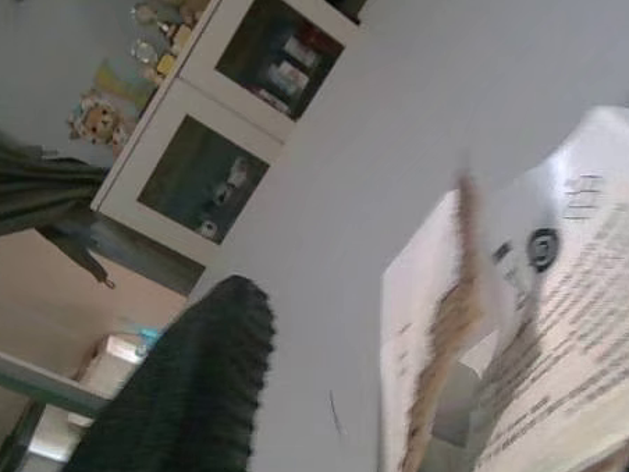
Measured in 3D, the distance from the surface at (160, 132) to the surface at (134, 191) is 133mm.
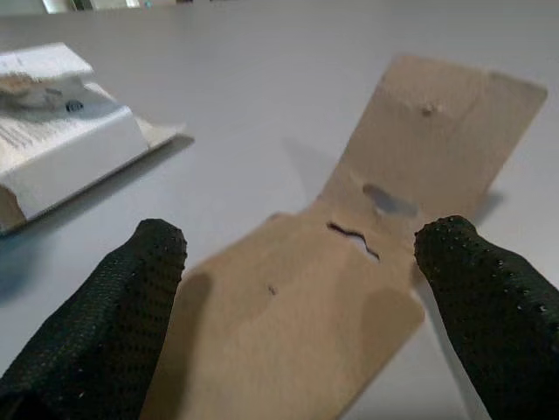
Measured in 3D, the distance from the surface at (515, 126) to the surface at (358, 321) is 84mm.
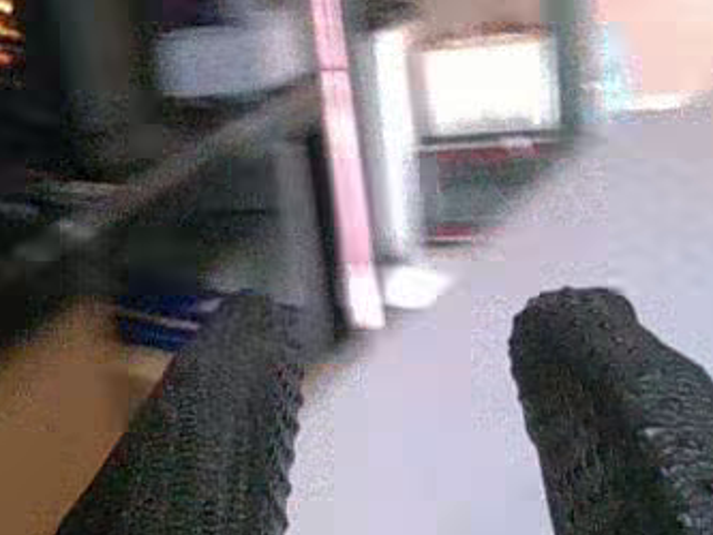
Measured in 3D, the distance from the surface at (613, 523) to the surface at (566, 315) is 22mm.
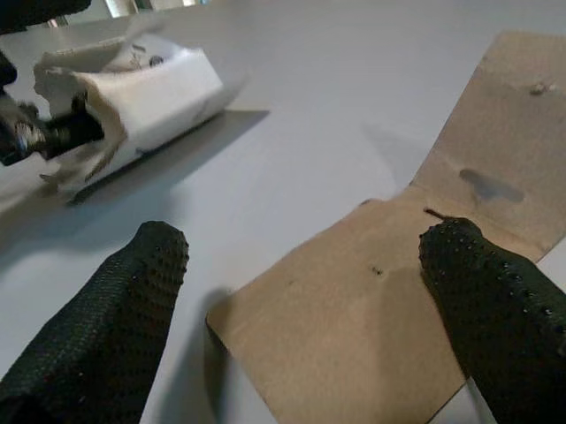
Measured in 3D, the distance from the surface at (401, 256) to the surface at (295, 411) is 60mm.
